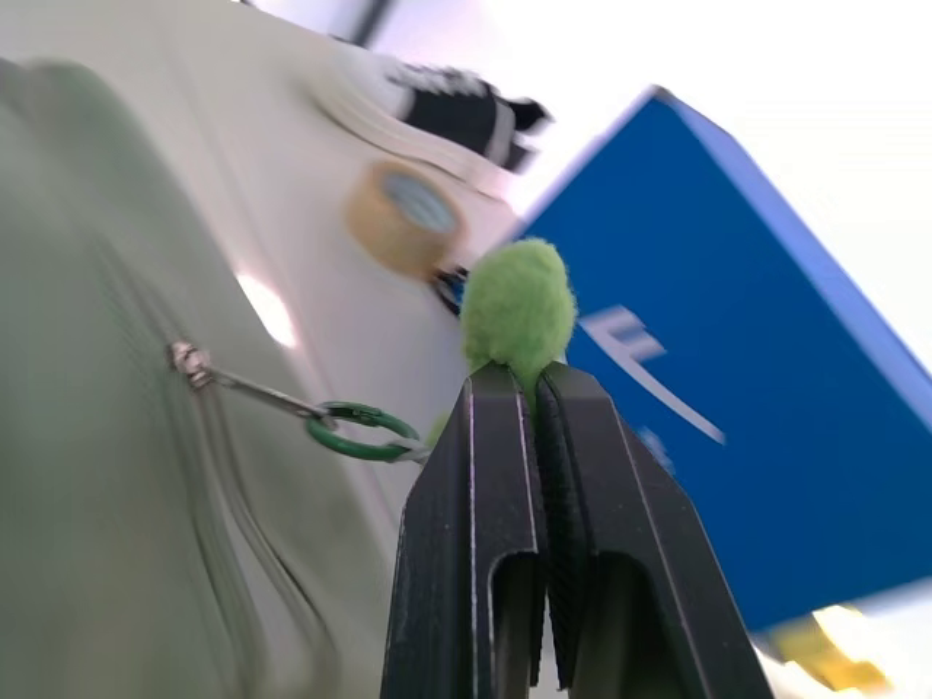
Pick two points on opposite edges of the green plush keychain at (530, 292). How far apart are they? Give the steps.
Actual size ≈ 2.2 cm
Endpoints: (486, 366), (555, 251)
Apparent size = √((555 − 486)² + (366 − 251)²) = 134 px
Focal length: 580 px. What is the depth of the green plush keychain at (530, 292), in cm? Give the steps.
Depth = focal length × actual size ÷ apparent size = 580 × 2.2 ÷ 134 = 9.5 cm
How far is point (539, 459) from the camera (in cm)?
7.7
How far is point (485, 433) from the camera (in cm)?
7.0
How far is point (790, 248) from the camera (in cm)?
28.5
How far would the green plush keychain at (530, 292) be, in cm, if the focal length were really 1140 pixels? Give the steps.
Depth = focal length × actual size ÷ apparent size = 1140 × 2.2 ÷ 134 = 18.7 cm
